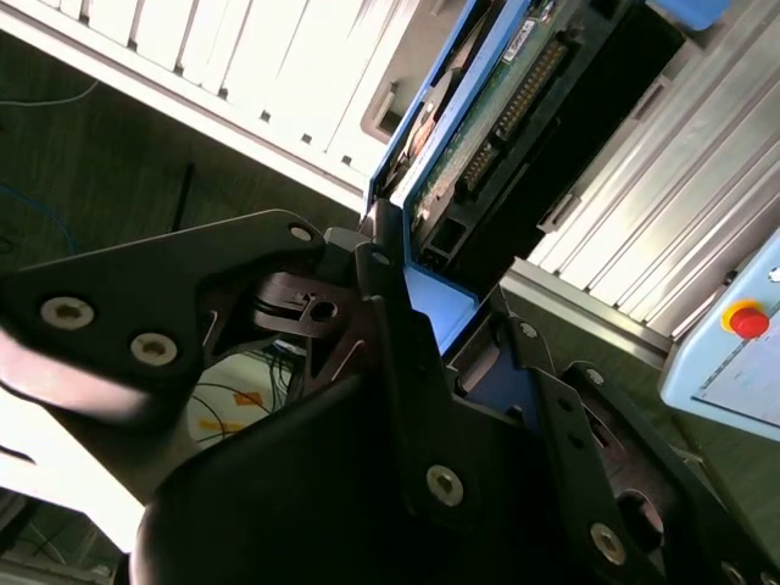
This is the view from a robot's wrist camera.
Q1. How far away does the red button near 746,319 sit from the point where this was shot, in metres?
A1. 0.442 m

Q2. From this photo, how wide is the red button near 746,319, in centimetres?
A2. 3.0 cm

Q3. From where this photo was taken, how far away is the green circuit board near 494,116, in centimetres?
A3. 12.2 cm

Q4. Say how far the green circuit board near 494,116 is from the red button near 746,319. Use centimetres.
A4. 44.8 cm

